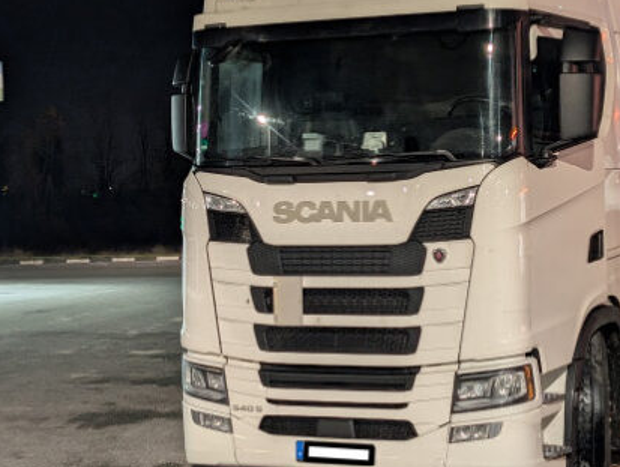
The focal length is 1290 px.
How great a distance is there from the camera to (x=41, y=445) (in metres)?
10.2

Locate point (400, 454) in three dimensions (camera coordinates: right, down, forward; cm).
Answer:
(50, 121, 716)

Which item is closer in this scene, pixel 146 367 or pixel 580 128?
pixel 580 128

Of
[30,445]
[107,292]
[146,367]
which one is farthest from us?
[107,292]

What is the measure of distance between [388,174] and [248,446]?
1772 mm

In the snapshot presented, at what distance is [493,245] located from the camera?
6944 mm

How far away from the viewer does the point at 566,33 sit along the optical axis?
7254 mm

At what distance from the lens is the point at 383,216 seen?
707 centimetres

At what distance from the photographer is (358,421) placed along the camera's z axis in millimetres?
7235

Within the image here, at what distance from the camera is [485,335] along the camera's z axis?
22.9 feet

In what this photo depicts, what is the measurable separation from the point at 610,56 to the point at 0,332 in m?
14.0

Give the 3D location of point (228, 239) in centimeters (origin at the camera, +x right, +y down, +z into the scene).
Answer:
(-47, 3, 749)

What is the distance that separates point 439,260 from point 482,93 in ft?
3.18

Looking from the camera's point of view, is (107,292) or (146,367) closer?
(146,367)

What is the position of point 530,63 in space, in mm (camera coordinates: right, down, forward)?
(1246, -957, 7244)

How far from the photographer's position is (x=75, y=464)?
930 centimetres

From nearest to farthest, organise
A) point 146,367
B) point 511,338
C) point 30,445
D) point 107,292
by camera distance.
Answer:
point 511,338 < point 30,445 < point 146,367 < point 107,292

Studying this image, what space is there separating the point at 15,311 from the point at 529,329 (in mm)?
18540

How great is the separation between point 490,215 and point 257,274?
138 centimetres

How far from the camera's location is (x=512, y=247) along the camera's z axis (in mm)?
6961

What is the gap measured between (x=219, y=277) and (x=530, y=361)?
1.84 metres

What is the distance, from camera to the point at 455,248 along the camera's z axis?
22.9ft

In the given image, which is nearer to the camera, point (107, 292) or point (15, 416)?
point (15, 416)
